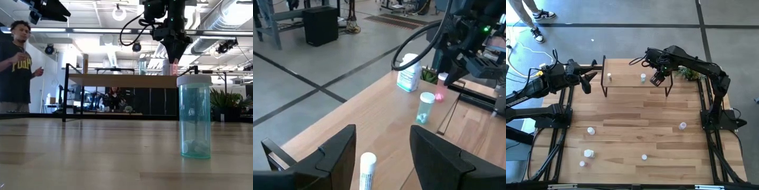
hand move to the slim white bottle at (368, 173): 11mm left, 101mm down and 85mm forward
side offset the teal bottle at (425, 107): 94mm right
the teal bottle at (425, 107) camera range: 357mm
